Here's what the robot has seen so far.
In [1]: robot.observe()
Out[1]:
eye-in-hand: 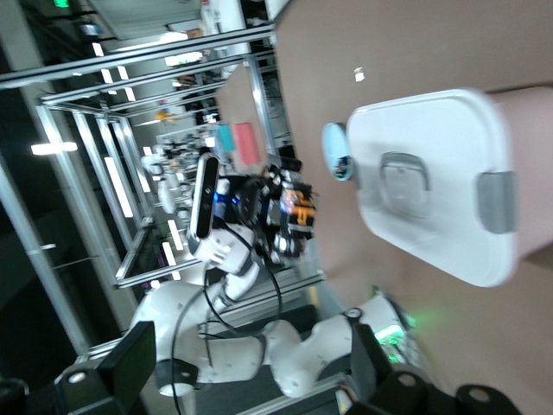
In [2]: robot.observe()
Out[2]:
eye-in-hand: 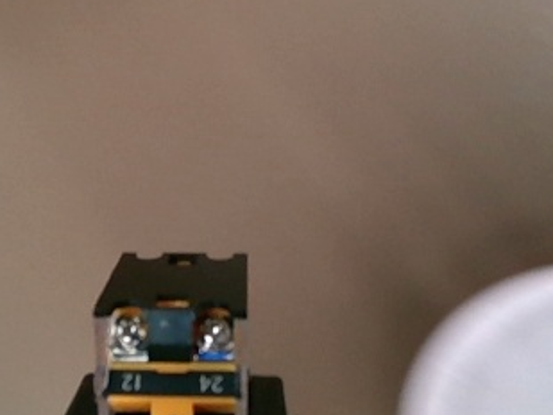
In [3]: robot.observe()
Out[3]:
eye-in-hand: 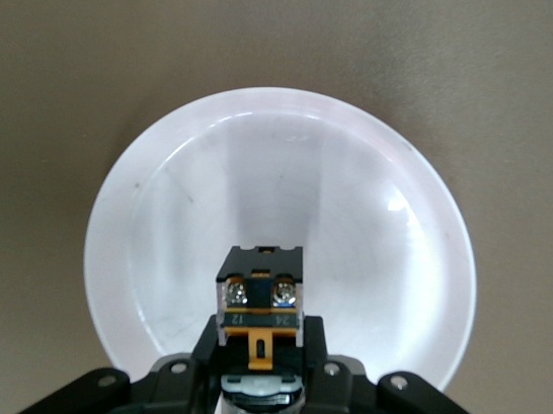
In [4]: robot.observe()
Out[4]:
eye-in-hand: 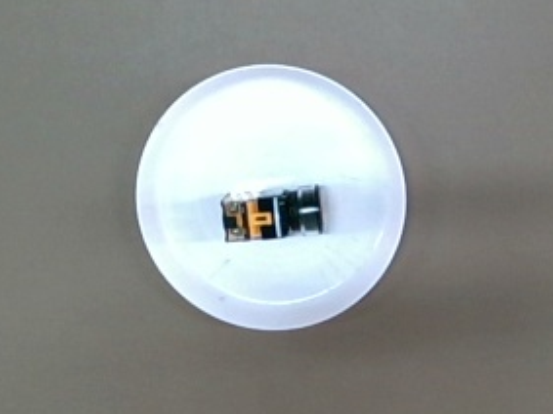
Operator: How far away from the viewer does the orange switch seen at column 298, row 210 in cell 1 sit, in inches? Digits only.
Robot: 16.6
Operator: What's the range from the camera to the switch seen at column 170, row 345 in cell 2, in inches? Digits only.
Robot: 4.9
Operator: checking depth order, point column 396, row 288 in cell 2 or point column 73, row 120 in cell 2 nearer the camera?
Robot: point column 396, row 288 in cell 2
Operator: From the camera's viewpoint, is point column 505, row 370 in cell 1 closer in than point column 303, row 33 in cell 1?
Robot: yes
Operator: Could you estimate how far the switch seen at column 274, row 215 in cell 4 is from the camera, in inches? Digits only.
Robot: 20.0
